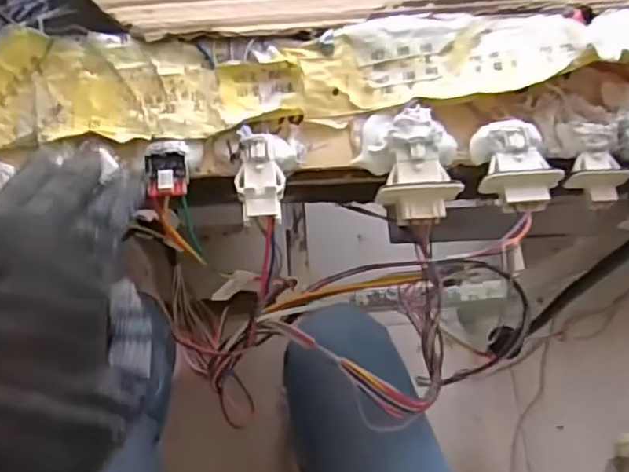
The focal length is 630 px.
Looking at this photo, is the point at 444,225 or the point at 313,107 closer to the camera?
the point at 313,107

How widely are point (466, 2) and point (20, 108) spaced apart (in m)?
0.268

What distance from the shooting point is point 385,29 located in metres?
0.365

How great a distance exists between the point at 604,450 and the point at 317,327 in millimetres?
722

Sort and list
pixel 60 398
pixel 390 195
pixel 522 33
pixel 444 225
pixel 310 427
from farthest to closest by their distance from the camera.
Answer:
pixel 310 427
pixel 444 225
pixel 522 33
pixel 390 195
pixel 60 398

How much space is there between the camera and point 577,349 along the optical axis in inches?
43.45

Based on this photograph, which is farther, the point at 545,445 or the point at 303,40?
the point at 545,445

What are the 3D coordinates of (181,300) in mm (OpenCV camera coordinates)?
(-123, 58, 563)

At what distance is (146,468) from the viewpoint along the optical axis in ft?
1.348

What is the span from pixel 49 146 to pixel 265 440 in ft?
2.803

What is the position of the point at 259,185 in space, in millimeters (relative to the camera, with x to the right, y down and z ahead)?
(-29, -26, 324)

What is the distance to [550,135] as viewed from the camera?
362mm

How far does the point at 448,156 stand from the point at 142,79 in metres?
0.176

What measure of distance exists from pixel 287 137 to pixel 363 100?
48 millimetres

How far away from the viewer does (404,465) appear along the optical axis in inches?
21.14

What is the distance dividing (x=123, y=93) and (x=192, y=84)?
0.039 m

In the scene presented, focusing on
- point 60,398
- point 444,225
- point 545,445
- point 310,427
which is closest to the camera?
point 60,398

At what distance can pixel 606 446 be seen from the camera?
1089 mm

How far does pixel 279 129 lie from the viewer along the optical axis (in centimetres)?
35.0

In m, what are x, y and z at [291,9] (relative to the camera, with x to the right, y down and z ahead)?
(-0.015, -0.133, 0.368)

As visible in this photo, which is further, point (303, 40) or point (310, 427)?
point (310, 427)

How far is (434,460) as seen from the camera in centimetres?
55.6

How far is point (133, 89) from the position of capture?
0.344 meters
